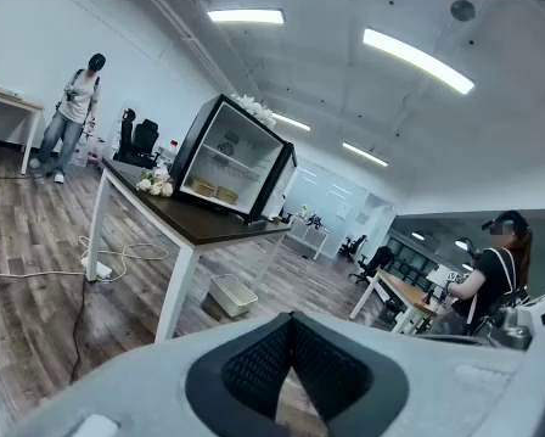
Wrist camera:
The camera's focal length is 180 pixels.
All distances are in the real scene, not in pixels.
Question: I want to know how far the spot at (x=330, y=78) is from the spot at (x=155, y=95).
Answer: 354.4cm

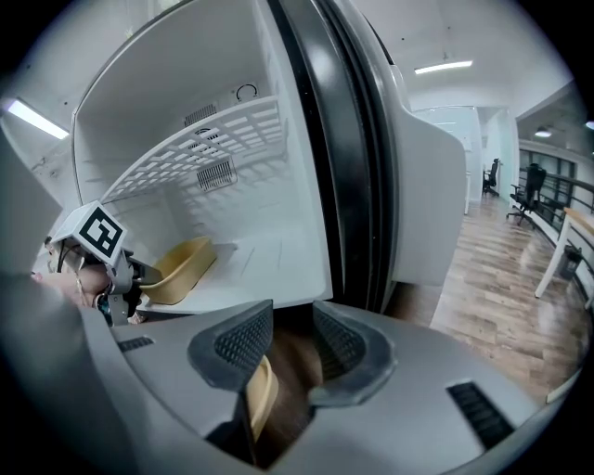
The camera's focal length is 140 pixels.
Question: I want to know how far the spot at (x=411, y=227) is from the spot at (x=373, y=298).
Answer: 6.5cm

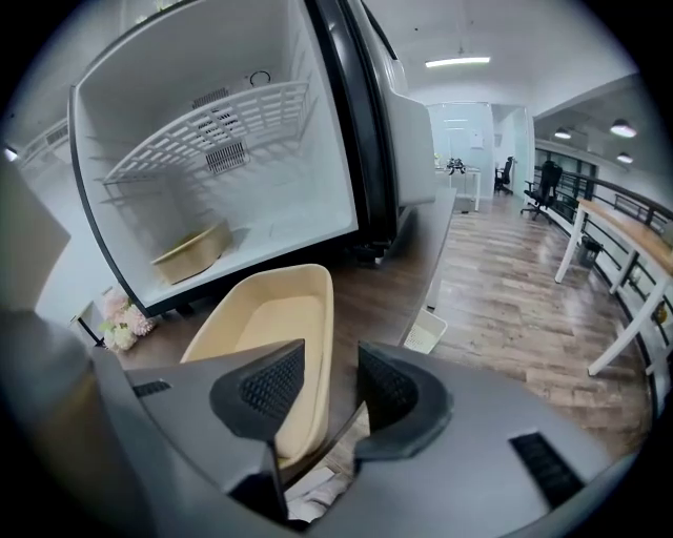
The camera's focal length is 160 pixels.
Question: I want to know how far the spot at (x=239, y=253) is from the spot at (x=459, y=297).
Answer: 133.8cm

